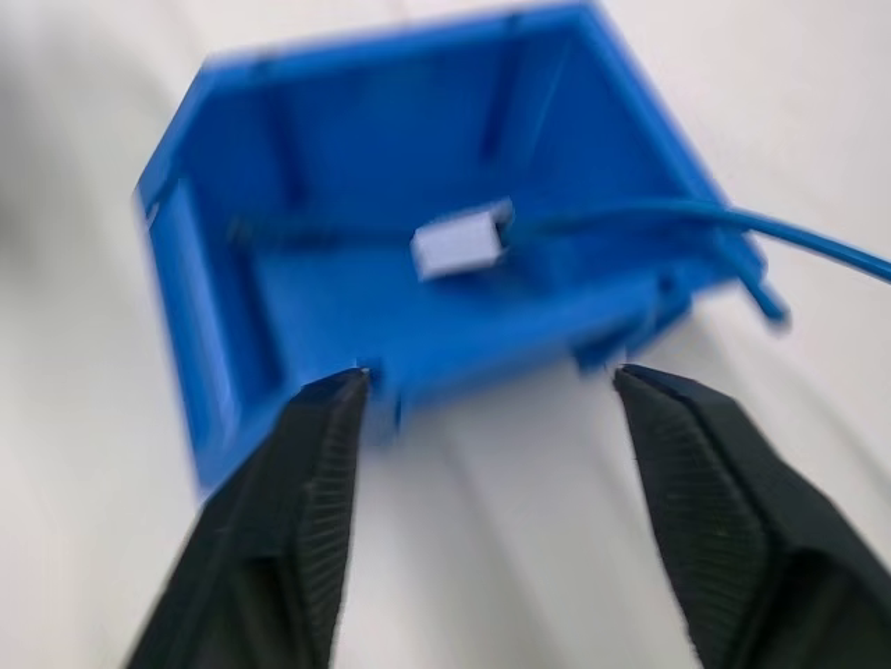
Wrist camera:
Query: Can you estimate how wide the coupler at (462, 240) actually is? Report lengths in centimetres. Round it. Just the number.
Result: 2
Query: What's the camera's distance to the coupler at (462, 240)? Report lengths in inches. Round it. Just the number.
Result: 8
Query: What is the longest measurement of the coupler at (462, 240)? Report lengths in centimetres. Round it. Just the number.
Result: 3
